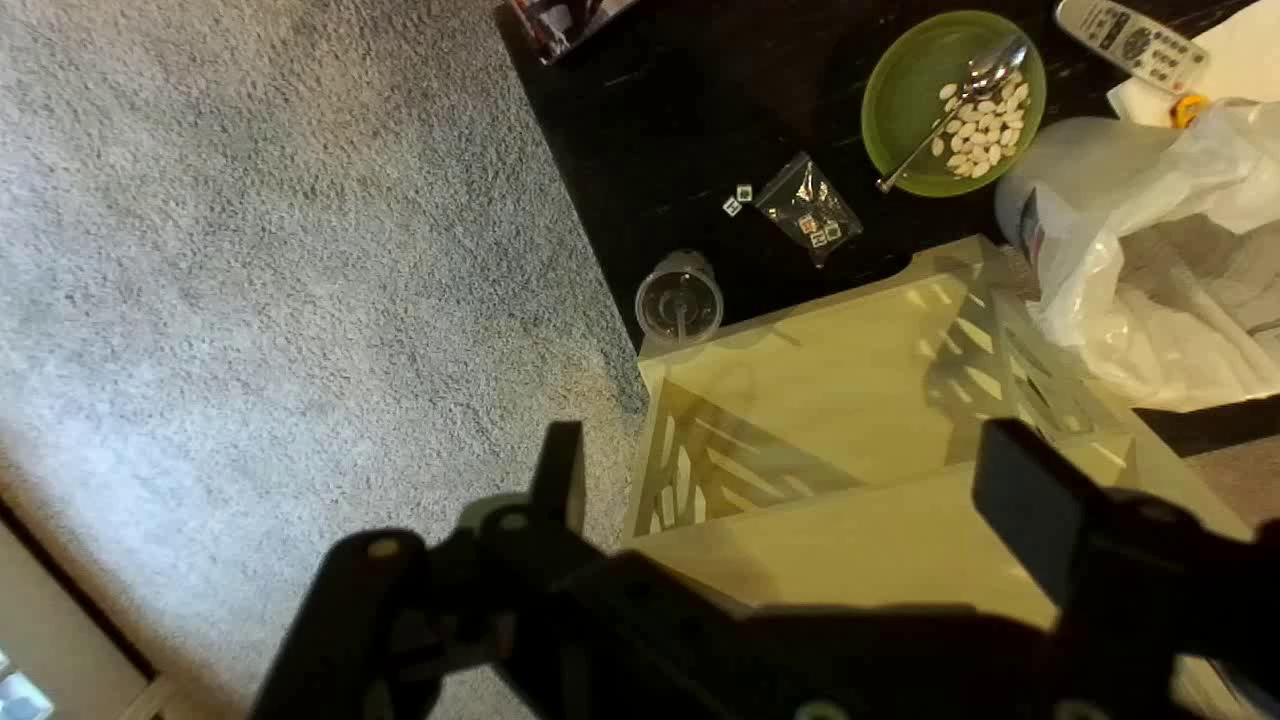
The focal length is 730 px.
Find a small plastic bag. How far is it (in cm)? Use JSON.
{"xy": [812, 210], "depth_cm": 85.3}
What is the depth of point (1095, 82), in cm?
76.7
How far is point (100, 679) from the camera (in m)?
1.867
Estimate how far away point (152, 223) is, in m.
1.397
